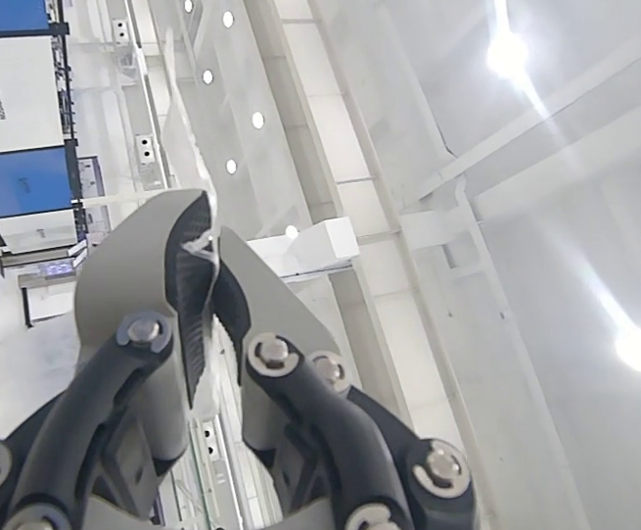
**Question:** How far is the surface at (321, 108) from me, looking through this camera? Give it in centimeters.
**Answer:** 606.0 centimeters, roughly.

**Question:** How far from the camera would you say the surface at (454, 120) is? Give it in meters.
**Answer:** Somewhere near 5.284 meters.

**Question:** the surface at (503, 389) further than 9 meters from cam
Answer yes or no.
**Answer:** No

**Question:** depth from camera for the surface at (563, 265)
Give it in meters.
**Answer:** That's 4.875 meters.

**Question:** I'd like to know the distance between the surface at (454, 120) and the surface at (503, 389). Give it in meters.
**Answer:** It comes to 2.861 meters.

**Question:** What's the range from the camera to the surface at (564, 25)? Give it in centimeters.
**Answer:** Somewhere near 444.7 centimeters.

